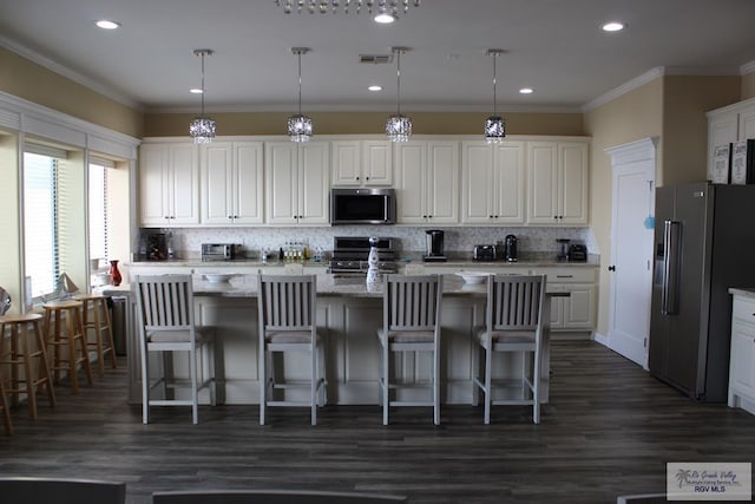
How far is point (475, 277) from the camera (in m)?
4.54
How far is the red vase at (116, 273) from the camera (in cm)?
646.9
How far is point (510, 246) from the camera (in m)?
7.30
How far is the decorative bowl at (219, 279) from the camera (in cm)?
459.0
